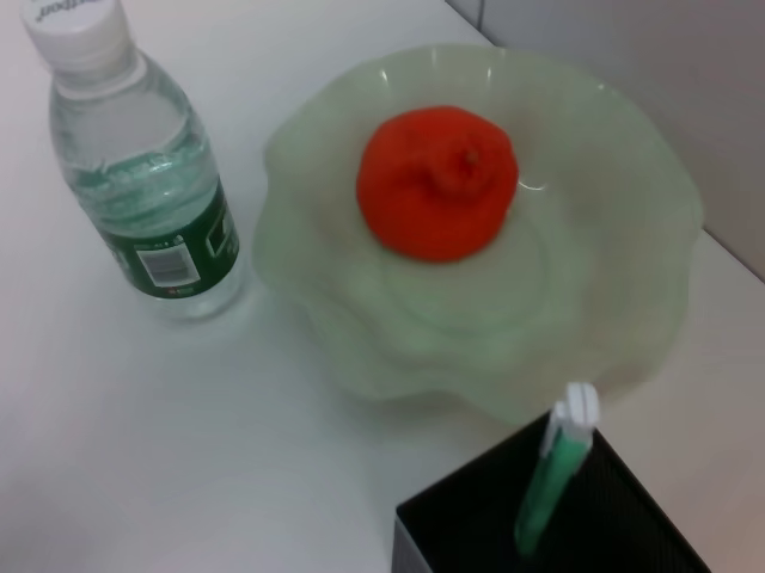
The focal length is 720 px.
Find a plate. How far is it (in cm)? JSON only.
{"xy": [622, 179], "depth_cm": 37.7}
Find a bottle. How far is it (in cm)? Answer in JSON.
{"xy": [144, 191], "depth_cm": 28.9}
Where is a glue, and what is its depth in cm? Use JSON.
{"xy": [552, 472], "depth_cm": 23.9}
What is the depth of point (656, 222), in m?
0.359
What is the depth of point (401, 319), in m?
0.377
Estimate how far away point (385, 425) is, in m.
0.352
